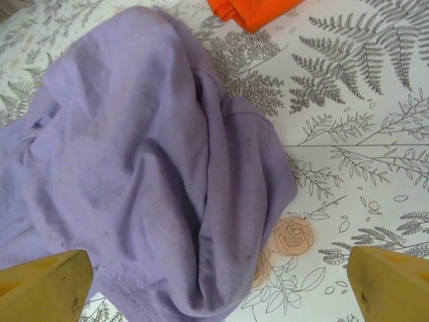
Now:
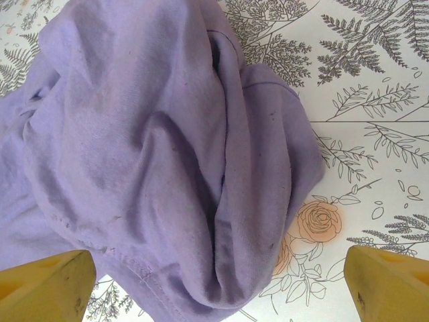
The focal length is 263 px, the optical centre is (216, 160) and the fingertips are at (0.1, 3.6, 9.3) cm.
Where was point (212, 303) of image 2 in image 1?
[195, 311]
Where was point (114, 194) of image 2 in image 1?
[108, 213]
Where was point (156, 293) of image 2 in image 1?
[145, 308]
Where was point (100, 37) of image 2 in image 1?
[98, 75]
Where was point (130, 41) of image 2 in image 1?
[124, 78]
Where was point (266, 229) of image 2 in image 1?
[243, 242]
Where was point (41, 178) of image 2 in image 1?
[38, 200]
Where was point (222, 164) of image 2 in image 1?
[205, 185]
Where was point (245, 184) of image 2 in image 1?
[225, 202]
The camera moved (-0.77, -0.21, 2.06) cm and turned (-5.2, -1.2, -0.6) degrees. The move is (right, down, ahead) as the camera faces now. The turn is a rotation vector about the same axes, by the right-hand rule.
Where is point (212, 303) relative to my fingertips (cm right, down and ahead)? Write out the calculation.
Same point in image 1: (195, 311)
Lens distortion: small
Corrected for the turn = (195, 311) rotated by (5.2, 1.2, 0.6) degrees = (200, 280)
Parallax in y = 280 - 303 = -23 px
Pixels from centre = 280 - 160 = 120 px
Depth = (focal length × move down - pixels from centre × move ahead) / parallax = (263 × (-0.21) - 120 × 2.06) / (-23) = (-55.23 - 247.2) / (-23) = -302.43 / (-23) = 13.1 cm
Right of the camera = (x - centre x) × depth / focal length = (212 - 216) × 13.1 / 263 = -0.2 cm
Down from the camera = (y - centre y) × depth / focal length = (303 - 160) × 13.1 / 263 = 7.1 cm
Offset = (right, down, depth) - fingertips = (-0.2, 7.1, 13.1) - (0.1, 3.6, 9.3) = (-0.3, 3.5, 3.8) cm
Would the fingertips close on that exact spot? no
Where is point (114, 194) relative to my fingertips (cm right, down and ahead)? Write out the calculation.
Same point in image 1: (108, 213)
Lens distortion: small
Corrected for the turn = (108, 213) rotated by (5.2, 1.2, 0.6) degrees = (115, 187)
Parallax in y = 187 - 194 = -7 px, too small to triangulate
Estimated depth ≈ 17.2 cm
Right of the camera = (x - centre x) × depth / focal length = (114 - 216) × 17.2 / 263 = -6.7 cm
Down from the camera = (y - centre y) × depth / focal length = (194 - 160) × 17.2 / 263 = 2.2 cm
Offset = (right, down, depth) - fingertips = (-6.7, 2.2, 17.2) - (0.1, 3.6, 9.3) = (-6.8, -1.4, 7.9) cm
Would the fingertips close on that exact spot? no
